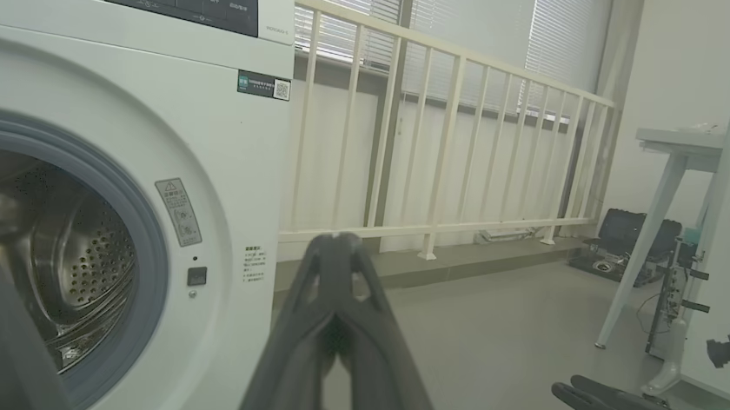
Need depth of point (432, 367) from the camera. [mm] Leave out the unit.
1250
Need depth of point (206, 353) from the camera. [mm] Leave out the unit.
522
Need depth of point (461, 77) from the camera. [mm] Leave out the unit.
1892
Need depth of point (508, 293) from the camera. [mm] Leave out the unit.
1900
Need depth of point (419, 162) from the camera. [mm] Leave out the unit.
1923
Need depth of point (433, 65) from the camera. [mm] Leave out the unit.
1833
